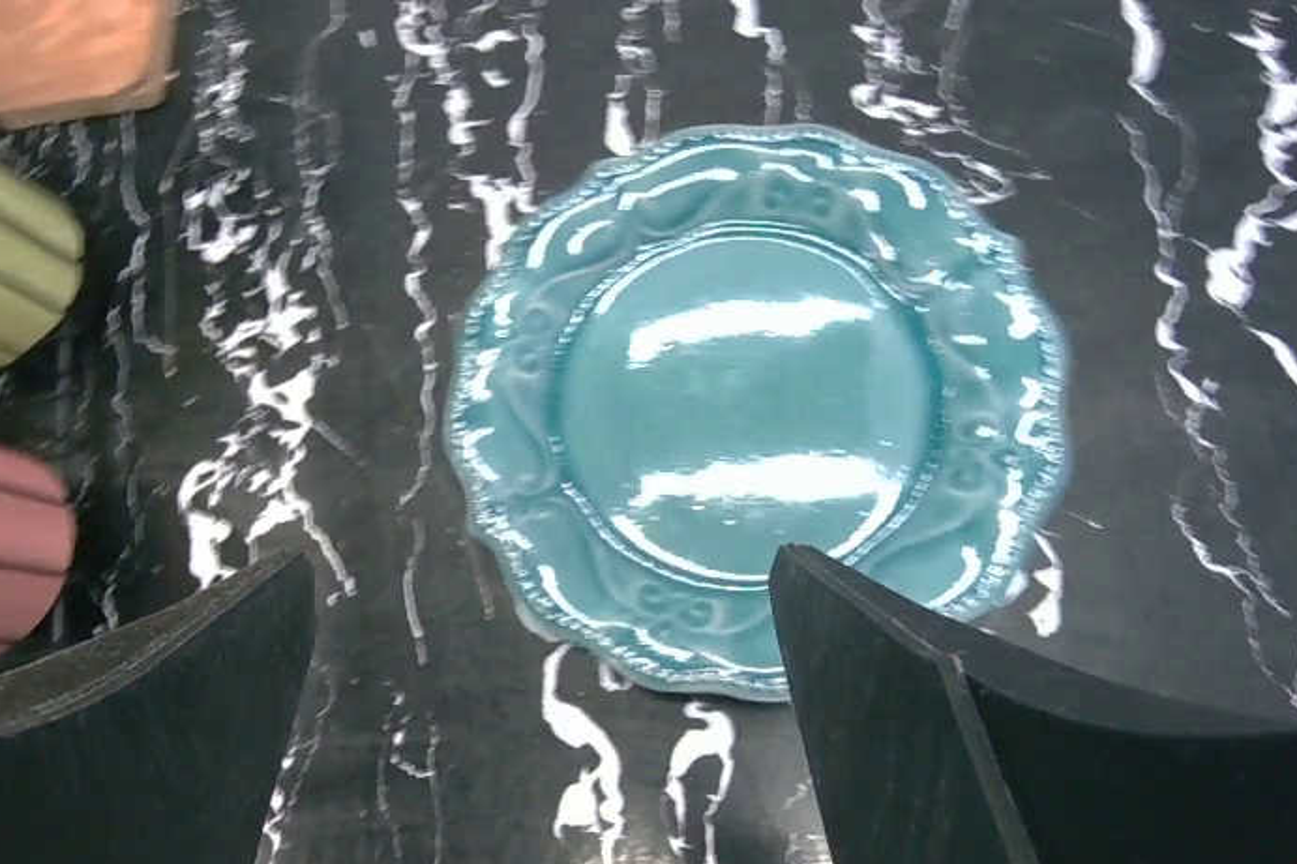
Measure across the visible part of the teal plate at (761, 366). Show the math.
Actual span ≈ 20.2 cm
Edges: (473, 526), (1029, 286)
Apparent span = √((1029 − 473)² + (526 − 286)²) = 606 px
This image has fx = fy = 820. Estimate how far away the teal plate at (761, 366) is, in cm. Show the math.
Distance = focal length × actual span / apparent span = 820 × 20.2 / 606 = 27.3 cm
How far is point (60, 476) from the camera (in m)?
0.349
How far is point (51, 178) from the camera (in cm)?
39.1
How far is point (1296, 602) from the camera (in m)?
0.251
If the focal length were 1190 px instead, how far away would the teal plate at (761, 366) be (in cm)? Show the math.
Distance = focal length × actual span / apparent span = 1190 × 20.2 / 606 = 39.7 cm
